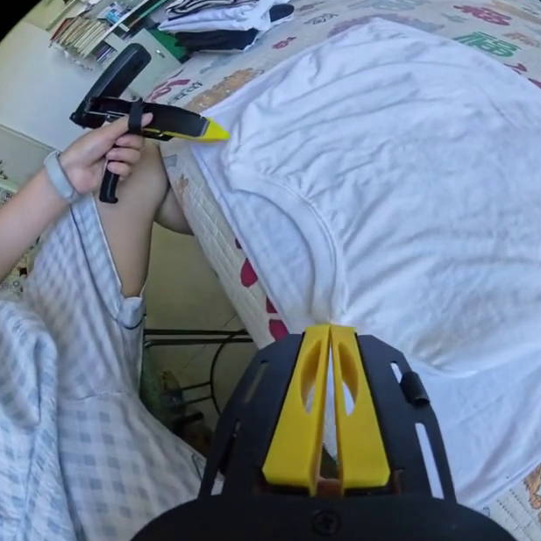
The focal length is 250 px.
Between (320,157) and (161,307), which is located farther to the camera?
(161,307)

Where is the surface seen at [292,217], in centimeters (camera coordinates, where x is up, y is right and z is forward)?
(4.8, 1.8, 22.4)

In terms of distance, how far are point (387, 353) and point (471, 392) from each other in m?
0.101

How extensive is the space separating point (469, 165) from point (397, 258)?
0.110m

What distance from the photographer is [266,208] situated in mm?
243

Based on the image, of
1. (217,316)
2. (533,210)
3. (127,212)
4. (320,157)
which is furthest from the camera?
(217,316)

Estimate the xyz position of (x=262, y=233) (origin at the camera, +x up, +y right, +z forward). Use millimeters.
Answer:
(35, -8, 238)

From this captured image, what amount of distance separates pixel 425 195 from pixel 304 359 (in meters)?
0.165

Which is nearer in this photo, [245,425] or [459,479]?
[245,425]

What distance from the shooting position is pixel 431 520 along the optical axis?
2.5 cm

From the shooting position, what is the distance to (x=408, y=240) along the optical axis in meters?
0.166

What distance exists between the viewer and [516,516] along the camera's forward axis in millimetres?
52

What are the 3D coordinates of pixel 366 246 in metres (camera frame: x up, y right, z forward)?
(0.020, 0.072, 0.181)

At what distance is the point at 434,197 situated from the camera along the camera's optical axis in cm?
16.6

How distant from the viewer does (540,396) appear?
3.25 inches

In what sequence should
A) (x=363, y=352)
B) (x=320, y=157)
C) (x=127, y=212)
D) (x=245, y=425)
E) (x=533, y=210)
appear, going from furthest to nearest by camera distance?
1. (x=127, y=212)
2. (x=320, y=157)
3. (x=533, y=210)
4. (x=363, y=352)
5. (x=245, y=425)

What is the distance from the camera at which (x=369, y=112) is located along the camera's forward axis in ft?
0.731

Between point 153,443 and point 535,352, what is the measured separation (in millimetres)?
333

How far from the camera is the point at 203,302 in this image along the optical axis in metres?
0.957

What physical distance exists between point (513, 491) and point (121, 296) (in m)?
0.456

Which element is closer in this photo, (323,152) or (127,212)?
(323,152)

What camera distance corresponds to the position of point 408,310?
0.501ft

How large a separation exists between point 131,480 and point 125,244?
0.290 meters
